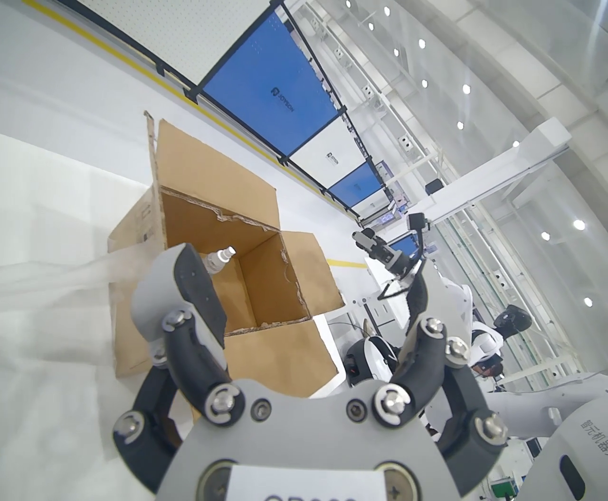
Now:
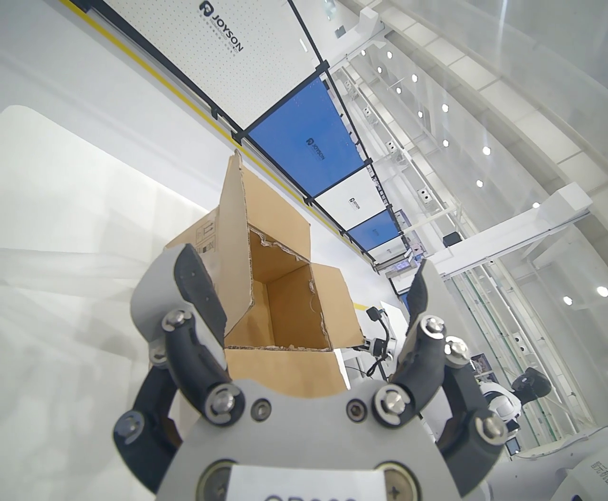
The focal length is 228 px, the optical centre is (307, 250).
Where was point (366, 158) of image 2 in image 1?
[340, 107]
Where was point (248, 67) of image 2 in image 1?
[192, 8]
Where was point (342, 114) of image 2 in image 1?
[310, 58]
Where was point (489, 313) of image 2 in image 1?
[471, 255]
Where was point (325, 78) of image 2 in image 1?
[286, 17]
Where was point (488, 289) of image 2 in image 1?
[469, 232]
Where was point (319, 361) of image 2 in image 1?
[296, 333]
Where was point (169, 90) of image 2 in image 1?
[104, 48]
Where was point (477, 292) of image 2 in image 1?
[459, 236]
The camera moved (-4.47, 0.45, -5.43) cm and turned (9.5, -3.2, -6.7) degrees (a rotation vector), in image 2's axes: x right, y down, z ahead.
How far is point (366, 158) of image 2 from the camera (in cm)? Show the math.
Match in image 1: (340, 107)
Lens distortion: small
Without the rotation = (340, 107) rotated by (-9.5, 3.2, 6.7) degrees = (363, 159)
Parallax in x = 363 - 366 = -3 px, too small to triangulate
Estimated depth ~ 305.0 cm
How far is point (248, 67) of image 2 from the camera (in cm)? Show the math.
Match in image 1: (192, 8)
Lens distortion: too large to triangulate
Estimated depth ~ 186.6 cm
